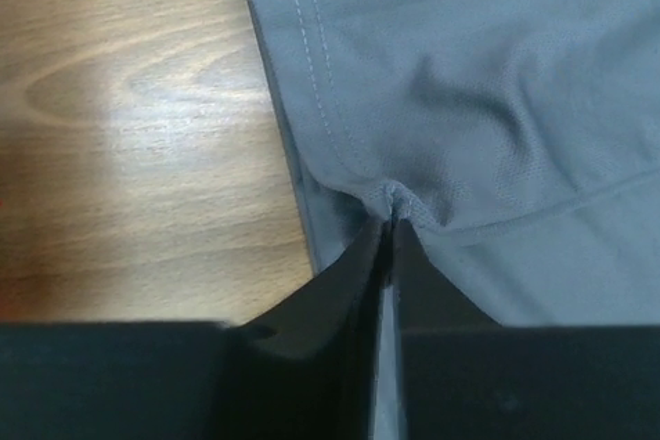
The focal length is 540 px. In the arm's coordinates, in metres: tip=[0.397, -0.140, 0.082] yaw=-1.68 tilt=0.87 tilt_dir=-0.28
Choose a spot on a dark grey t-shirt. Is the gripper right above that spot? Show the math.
Dark grey t-shirt: at (590, 83)
Where the gripper would land: (368, 212)
Offset right in the picture ~ 0.093 m
Offset up in the picture ~ 0.049 m
Picture right, in the arm's axes = (cos(yaw), sin(yaw)) = (cos(-1.68), sin(-1.68)) = (-0.109, -0.994)
Picture up, in the arm's axes = (-sin(yaw), cos(yaw)) = (0.994, -0.109)
Move = offset right * picture right + offset up * picture up = 0.093 * (-0.109, -0.994) + 0.049 * (0.994, -0.109) = (0.039, -0.098) m
New position = tip + move = (0.397, -0.140) + (0.039, -0.098) = (0.436, -0.238) m
Length of the move = sqrt(0.039**2 + (-0.098)**2) = 0.105 m
Lined up (within 0.02 m)? 0.105 >= 0.02, so no
